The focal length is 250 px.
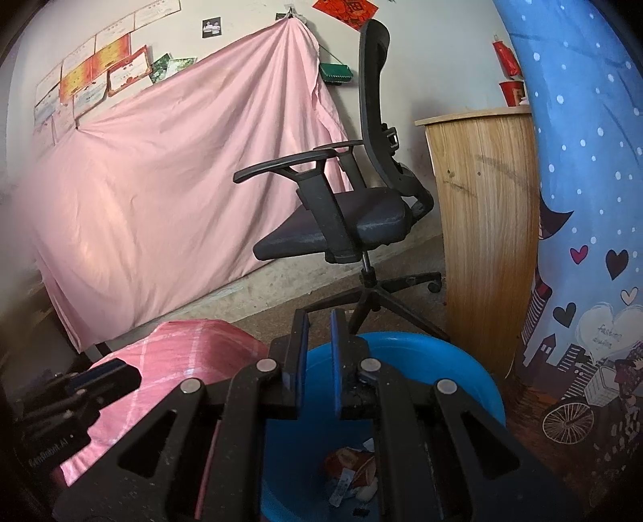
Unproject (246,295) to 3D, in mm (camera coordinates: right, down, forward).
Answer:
(-371, 206, 1227)

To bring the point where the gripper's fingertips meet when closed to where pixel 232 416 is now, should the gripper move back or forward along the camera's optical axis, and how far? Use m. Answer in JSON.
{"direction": "back", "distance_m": 0.075}

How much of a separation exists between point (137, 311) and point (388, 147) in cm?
133.6

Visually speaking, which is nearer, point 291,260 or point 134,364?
point 134,364

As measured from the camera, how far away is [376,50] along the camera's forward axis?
389 mm

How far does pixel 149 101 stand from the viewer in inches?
30.64

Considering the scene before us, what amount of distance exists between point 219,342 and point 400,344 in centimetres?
24.9

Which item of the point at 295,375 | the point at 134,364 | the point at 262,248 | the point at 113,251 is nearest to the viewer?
the point at 295,375

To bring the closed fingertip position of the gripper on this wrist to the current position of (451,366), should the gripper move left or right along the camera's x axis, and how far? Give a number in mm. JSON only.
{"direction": "right", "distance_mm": 151}

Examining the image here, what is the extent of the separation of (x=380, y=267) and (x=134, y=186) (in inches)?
52.22

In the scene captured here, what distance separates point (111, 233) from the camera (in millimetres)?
887

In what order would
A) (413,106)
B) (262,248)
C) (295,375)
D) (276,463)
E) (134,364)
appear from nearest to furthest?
1. (295,375)
2. (276,463)
3. (134,364)
4. (262,248)
5. (413,106)

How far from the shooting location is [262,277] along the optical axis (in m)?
1.223

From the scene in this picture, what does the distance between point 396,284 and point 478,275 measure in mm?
403

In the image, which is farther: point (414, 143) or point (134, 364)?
point (414, 143)

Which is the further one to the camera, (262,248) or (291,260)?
(291,260)

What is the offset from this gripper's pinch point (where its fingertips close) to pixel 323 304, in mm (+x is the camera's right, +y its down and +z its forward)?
(21, 161, 859)

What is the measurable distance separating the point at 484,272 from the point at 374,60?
0.535m

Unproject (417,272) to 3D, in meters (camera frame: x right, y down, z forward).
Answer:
(0.496, 0.082, 1.154)

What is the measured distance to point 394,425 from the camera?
52mm

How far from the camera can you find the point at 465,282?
56.3cm

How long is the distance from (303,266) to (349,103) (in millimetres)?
865

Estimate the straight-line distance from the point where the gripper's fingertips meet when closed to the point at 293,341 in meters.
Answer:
0.035

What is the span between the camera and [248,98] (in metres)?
0.916

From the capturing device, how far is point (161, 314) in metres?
1.079

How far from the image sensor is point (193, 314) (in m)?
1.175

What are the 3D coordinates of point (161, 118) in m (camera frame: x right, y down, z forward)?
(-0.714, -0.628, 0.824)
